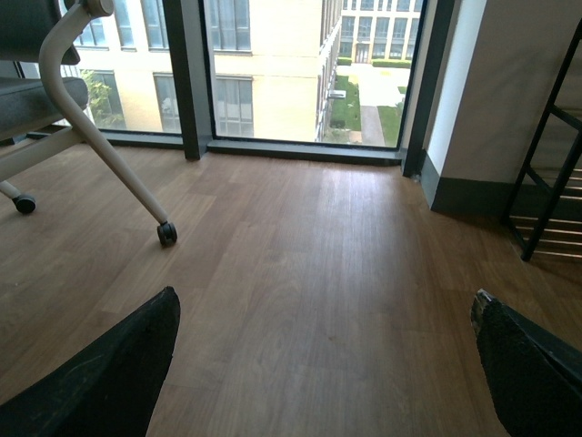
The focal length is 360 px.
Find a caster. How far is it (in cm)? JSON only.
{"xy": [166, 229], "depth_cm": 91.6}
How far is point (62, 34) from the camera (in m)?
0.611
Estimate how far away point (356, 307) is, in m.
0.756
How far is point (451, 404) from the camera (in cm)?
57.8
